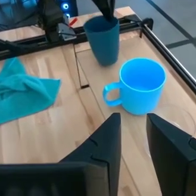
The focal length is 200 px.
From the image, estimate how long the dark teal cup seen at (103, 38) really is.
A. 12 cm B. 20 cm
A
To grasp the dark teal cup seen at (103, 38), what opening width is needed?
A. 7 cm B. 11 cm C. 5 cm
A
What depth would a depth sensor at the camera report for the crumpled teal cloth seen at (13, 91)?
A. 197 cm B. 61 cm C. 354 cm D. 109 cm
B
